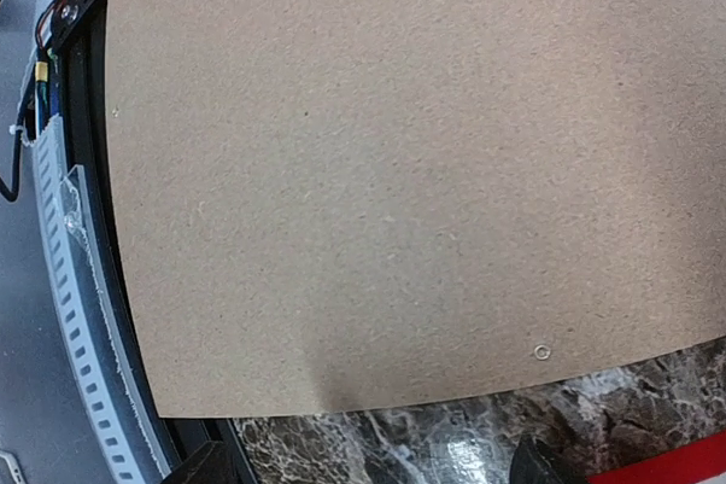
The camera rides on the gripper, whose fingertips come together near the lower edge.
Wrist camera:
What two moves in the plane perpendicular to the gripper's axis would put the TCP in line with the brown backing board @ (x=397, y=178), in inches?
right by 0.3 in and up by 2.3 in
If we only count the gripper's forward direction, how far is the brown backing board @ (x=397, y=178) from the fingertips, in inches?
around 1.9 in
